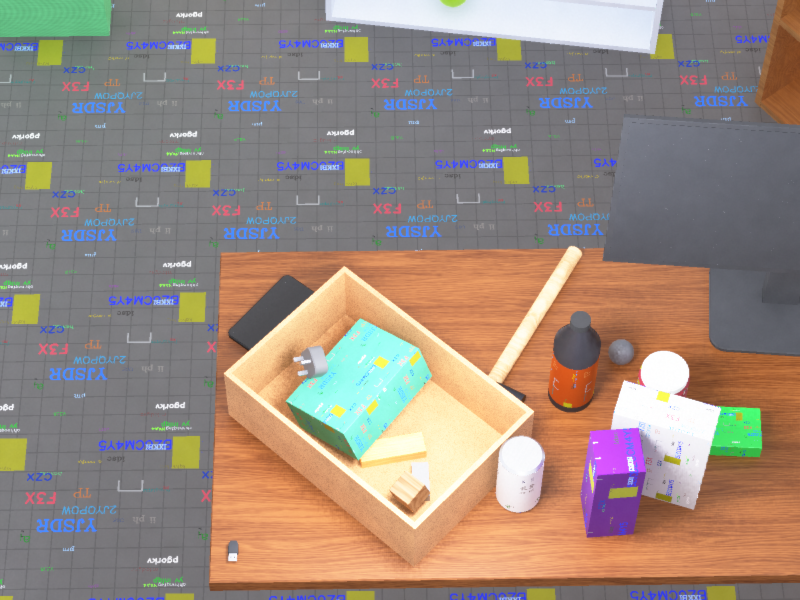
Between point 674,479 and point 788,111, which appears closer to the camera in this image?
point 674,479

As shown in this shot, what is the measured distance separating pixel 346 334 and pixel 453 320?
0.20 meters

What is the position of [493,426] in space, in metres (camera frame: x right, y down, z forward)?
(0.141, 0.191, 3.219)

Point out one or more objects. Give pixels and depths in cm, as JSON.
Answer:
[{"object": "box", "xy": [737, 432], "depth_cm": 319.3}]

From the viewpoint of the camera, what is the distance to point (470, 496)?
3109 mm

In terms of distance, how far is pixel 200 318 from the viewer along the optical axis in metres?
4.32

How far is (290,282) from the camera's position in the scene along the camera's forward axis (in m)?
3.36

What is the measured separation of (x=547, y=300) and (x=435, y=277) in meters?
0.18

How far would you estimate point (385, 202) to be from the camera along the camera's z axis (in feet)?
14.69

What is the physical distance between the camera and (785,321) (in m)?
3.32

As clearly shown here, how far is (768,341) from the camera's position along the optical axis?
10.840 feet

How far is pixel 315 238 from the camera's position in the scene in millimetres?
4426

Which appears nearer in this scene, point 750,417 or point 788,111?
point 750,417

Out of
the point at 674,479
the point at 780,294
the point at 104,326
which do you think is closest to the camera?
the point at 674,479

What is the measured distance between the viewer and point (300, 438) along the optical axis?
3088 mm

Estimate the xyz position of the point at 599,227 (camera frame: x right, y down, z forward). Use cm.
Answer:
(41.7, -15.1, 444.5)

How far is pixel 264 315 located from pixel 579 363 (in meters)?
0.52

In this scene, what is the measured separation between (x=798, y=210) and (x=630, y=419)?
1.352ft
